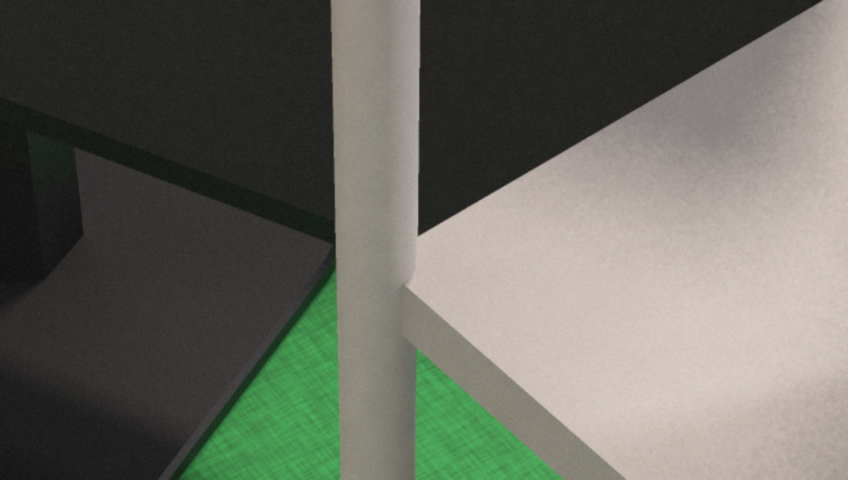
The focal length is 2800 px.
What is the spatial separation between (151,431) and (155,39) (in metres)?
0.14

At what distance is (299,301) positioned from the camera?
0.96 m

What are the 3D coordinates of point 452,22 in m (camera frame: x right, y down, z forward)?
(0.008, -0.060, 0.772)

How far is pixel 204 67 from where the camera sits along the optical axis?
32.84 inches

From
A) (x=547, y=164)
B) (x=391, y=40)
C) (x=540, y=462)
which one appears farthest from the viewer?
(x=540, y=462)

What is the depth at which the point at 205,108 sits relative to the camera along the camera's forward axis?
0.85 meters

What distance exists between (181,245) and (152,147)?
10.8cm

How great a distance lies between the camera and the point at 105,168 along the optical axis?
1.00 m

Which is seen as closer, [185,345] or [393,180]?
[393,180]

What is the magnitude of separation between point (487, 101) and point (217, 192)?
120mm

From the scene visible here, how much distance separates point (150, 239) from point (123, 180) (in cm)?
3.2

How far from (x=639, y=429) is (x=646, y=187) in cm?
7.0

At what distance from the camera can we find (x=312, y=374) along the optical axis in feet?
3.10

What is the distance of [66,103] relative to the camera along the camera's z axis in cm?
87.6

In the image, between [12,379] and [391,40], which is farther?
[12,379]

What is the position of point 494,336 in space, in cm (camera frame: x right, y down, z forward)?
(1.5, 2.0, 58.0)

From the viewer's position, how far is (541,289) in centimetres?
58.9

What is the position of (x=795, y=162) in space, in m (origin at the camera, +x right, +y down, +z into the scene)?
(0.082, -0.017, 0.618)

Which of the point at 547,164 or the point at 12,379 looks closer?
the point at 547,164

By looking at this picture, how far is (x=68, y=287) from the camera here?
95.9cm

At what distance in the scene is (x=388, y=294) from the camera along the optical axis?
23.25 inches

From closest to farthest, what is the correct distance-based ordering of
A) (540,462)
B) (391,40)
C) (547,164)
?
(391,40) < (547,164) < (540,462)

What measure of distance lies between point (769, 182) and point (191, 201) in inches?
16.08
